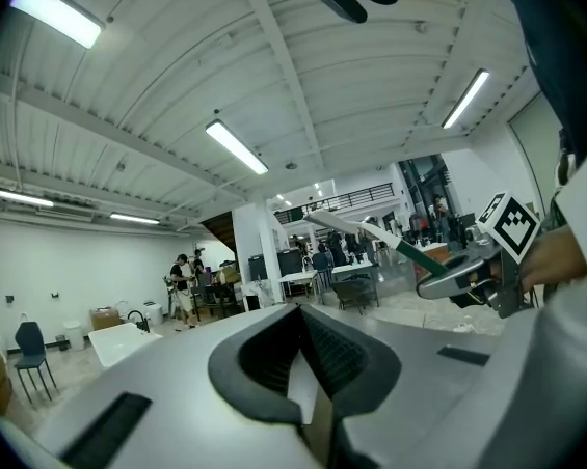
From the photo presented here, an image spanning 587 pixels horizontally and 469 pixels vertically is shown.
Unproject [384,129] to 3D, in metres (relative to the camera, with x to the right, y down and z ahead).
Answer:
(1.573, -1.817, 2.157)

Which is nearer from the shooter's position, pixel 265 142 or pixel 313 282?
pixel 265 142

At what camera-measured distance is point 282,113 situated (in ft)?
5.495

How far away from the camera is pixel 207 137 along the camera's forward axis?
1.760 metres

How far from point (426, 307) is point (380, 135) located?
9.903 feet

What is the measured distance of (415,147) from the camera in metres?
2.652

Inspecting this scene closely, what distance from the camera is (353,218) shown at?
490.8 cm

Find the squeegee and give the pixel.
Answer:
(375, 230)

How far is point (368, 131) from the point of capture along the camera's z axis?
2.203 meters

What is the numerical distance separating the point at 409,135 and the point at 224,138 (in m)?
3.271

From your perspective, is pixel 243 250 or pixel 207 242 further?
pixel 207 242

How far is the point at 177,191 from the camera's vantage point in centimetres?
286.4

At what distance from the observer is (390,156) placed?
9.286 ft

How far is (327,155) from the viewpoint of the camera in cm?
282.1

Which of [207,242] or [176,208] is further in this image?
[207,242]

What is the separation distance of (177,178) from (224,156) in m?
1.109

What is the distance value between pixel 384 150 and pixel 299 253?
117.36 inches

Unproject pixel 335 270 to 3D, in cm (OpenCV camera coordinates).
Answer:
(78.3, 68.4, 289.1)
